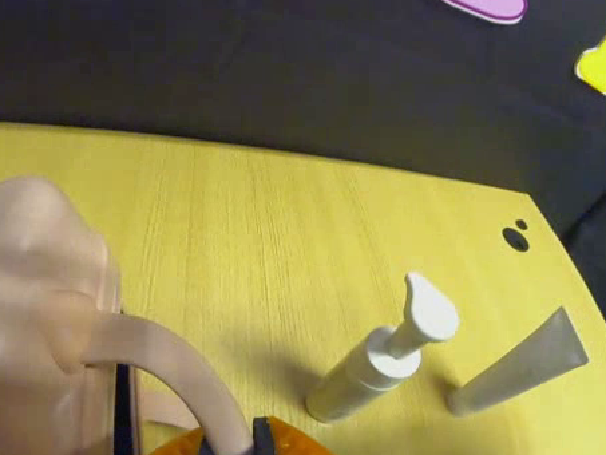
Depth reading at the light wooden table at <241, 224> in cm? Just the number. 49.3
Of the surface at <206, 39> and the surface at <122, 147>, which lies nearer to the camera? surface at <206, 39>
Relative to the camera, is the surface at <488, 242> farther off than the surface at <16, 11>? yes
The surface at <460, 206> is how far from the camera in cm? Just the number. 67.1
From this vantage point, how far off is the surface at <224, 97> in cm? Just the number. 48.5
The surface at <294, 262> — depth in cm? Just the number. 47.7
